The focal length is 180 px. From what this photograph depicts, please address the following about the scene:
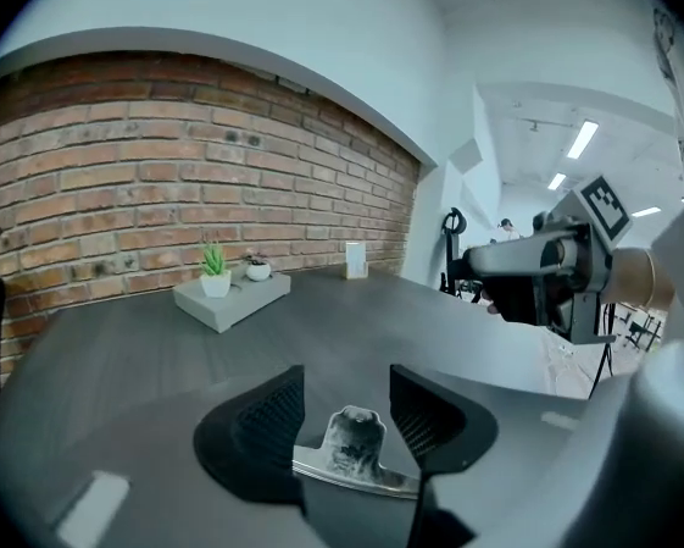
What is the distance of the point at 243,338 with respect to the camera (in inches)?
11.74

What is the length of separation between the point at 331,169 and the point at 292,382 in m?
0.761

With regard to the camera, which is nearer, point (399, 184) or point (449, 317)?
point (449, 317)

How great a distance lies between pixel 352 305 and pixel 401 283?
0.302 m

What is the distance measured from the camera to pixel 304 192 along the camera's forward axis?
63.5cm

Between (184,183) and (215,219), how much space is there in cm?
13.0

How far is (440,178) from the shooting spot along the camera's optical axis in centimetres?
101.6

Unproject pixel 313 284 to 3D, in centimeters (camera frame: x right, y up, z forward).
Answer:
(-9.0, -3.5, 58.4)

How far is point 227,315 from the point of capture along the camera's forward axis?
31.2 cm

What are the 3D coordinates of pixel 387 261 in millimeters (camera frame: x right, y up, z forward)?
(283, 78, 1139)

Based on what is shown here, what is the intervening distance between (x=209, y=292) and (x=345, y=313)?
0.301 meters

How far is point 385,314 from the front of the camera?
449 mm

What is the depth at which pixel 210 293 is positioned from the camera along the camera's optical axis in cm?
32.3

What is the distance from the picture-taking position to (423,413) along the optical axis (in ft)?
0.198

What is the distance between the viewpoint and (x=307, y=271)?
71.4cm

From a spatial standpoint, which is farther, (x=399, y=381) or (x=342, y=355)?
(x=342, y=355)

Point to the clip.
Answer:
[352, 441]

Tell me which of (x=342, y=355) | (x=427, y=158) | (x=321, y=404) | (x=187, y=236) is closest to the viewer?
(x=321, y=404)
